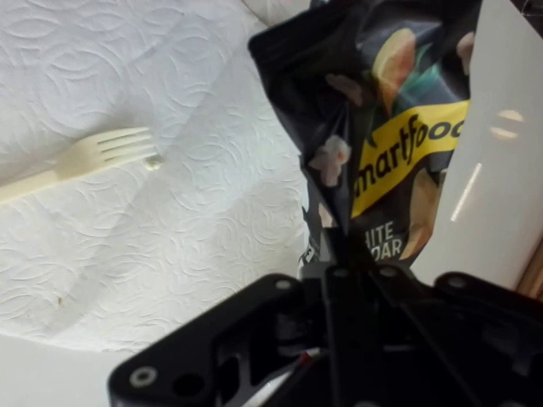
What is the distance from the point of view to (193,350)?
0.09 meters

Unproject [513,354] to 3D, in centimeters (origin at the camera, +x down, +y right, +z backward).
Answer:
(3.9, 6.2, -10.7)

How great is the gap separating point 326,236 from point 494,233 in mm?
666

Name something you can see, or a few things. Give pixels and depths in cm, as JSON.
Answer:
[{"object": "black packet", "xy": [395, 113], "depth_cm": 15.2}, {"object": "fork", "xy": [69, 163], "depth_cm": 26.3}]

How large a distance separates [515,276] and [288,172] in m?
0.73

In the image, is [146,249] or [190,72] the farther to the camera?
[146,249]

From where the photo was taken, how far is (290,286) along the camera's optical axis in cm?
11.9

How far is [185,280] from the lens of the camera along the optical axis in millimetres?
358

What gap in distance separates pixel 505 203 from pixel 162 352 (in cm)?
72.2

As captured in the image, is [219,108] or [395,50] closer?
[395,50]

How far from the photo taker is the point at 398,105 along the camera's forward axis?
15.2 cm

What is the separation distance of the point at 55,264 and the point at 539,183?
0.77 metres

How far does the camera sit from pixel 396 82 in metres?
0.15

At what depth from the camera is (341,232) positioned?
159 mm

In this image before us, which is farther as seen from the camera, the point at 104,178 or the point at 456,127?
the point at 104,178

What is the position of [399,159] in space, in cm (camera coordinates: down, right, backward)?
(-1.7, 4.9, -16.0)

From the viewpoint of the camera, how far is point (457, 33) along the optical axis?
146mm

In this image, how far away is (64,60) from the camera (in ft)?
0.79
